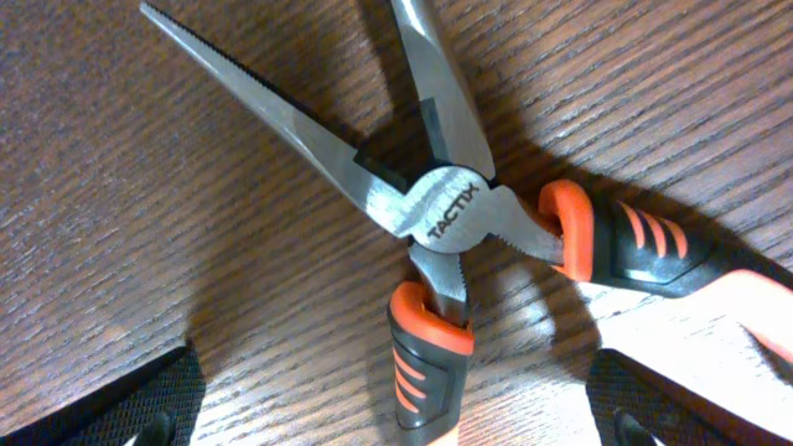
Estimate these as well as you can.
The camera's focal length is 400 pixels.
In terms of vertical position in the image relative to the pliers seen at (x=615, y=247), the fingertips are further down.
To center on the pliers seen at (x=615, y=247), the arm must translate right.
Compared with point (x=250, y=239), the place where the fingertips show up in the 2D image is lower.
